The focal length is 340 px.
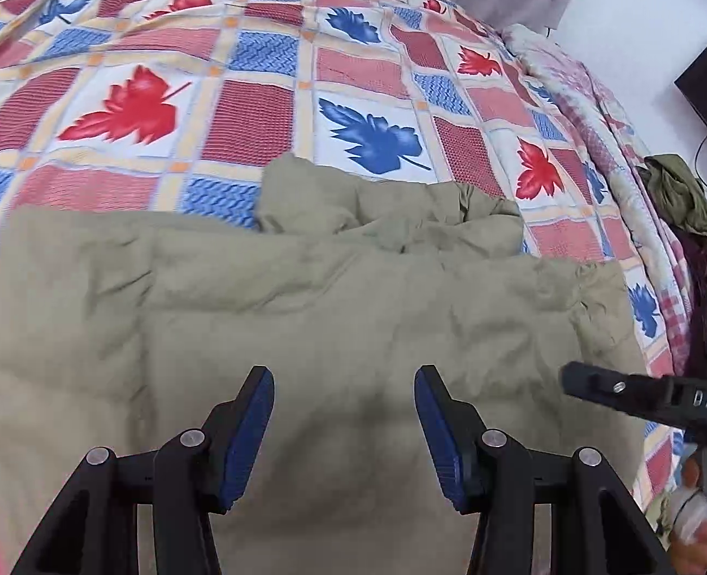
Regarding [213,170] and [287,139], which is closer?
[213,170]

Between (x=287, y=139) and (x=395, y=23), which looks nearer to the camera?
(x=287, y=139)

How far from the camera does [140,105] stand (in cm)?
27.5

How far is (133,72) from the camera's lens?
0.887 ft

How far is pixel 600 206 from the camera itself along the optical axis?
54.6cm

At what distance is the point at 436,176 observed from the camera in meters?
0.38

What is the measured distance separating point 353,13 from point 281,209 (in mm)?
490

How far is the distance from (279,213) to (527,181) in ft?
1.33

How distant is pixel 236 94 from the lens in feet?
1.10

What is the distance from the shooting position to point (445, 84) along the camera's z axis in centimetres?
49.7

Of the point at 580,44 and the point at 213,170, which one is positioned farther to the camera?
the point at 580,44

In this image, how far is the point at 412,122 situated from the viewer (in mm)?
420

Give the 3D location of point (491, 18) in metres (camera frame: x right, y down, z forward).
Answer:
(0.506, -0.964, 0.841)

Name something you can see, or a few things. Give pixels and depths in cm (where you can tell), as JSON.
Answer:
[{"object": "leaf-patterned bedspread", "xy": [253, 115], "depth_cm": 33.4}, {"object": "padded olive jacket", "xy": [330, 307]}]

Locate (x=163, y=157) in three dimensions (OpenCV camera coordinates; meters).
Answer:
(-0.180, -0.124, 0.266)

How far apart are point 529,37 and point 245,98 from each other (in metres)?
1.03

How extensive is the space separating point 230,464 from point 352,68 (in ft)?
1.68

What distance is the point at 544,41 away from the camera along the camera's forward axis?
762 millimetres
